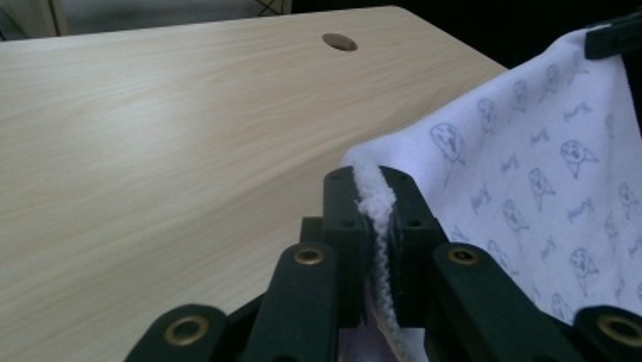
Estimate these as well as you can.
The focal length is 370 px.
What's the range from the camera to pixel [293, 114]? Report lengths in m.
0.349 m
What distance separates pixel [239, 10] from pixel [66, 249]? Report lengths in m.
2.076 m
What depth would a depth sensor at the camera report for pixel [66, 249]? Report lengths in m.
0.208 m
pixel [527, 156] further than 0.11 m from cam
yes
